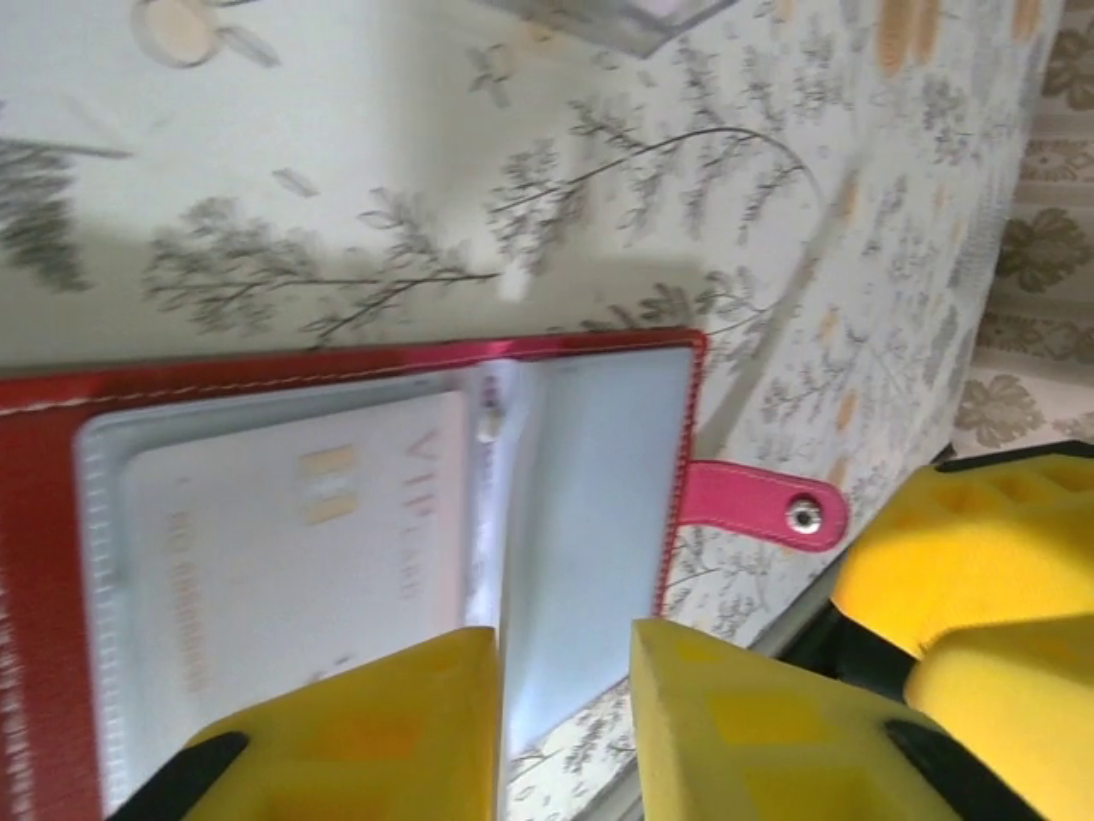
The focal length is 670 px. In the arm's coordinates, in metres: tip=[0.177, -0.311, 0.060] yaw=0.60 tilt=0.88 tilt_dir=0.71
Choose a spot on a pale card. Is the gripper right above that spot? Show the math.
Pale card: pixel (276, 548)
Where the gripper would land: (403, 565)
Offset right in the picture ≈ -0.021 m
Offset up in the picture ≈ 0.014 m
Picture right, in the arm's axes = (cos(yaw), sin(yaw)) = (cos(0.60), sin(0.60)) = (0.825, 0.565)
Picture up, in the arm's axes = (-sin(yaw), cos(yaw)) = (-0.565, 0.825)
Move = offset right × picture right + offset up × picture up = -0.021 × (0.825, 0.565) + 0.014 × (-0.565, 0.825) = (-0.025, 0.000) m
Target = tip + move = (0.177, -0.311) + (-0.025, 0.000) = (0.152, -0.311) m
Distance to move = √((-0.025)² + 0.000²) = 0.025 m
Lined up (within 0.02 m)? 0.025 ≥ 0.02, so no
